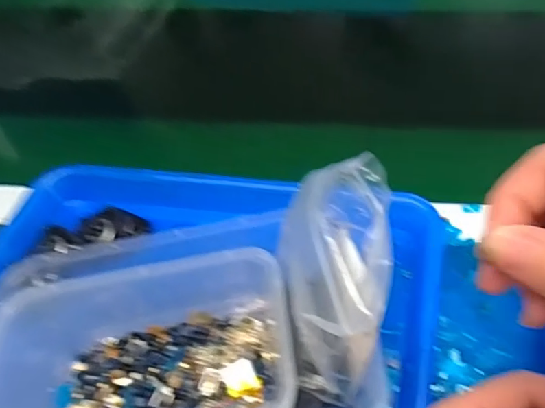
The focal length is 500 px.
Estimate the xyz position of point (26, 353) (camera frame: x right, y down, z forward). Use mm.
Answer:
(-142, 90, 332)

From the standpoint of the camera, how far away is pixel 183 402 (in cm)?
32.2

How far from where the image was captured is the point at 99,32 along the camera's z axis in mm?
868

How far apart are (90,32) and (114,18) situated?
0.050m

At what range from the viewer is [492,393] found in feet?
0.704

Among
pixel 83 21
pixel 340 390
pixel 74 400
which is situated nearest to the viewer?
pixel 340 390

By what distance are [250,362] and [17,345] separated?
0.437 feet

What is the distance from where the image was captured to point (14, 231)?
42.7cm

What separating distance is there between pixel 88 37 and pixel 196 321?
0.647 metres

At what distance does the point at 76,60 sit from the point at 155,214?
0.499 m

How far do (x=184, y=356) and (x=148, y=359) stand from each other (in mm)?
25

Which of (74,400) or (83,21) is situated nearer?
(74,400)

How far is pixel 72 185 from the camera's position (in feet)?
1.473

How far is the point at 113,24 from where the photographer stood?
885 millimetres

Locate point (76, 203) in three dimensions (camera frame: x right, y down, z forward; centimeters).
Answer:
(-15.6, 0.0, 45.3)

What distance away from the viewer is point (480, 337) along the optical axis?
31.8 cm

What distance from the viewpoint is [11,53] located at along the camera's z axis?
86.9cm

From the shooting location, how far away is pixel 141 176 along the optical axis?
0.481 meters

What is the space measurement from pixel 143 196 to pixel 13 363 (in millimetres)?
195

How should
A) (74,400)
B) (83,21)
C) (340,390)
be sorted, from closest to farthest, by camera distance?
(340,390)
(74,400)
(83,21)

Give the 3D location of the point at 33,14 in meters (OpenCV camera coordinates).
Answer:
(-0.333, -0.273, 0.811)

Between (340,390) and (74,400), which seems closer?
(340,390)
